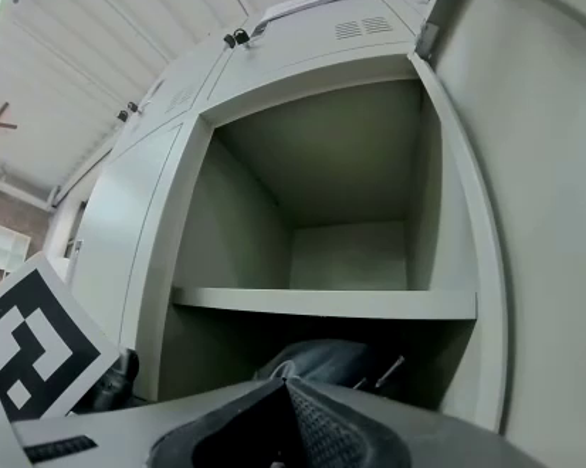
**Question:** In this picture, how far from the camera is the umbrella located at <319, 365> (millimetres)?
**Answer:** 132 millimeters

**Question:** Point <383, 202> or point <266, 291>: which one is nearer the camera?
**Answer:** point <266, 291>

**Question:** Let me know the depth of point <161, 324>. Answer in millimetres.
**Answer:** 169 millimeters

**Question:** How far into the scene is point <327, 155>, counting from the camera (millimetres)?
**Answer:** 343 millimeters

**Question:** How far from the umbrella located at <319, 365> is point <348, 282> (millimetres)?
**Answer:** 390 millimeters

